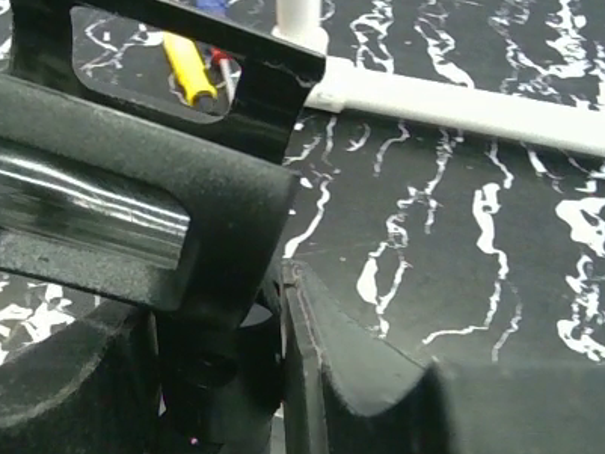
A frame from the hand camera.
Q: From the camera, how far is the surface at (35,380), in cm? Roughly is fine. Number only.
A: 8
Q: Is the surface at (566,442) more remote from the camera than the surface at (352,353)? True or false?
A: false
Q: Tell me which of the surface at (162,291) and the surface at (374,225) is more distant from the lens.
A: surface at (374,225)
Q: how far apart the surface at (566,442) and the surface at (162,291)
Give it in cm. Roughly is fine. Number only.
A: 7
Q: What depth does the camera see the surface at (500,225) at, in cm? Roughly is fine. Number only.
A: 37
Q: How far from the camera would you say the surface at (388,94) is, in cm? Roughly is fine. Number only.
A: 40
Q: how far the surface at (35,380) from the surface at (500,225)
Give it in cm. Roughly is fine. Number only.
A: 32
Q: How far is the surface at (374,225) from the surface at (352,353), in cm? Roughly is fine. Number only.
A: 27
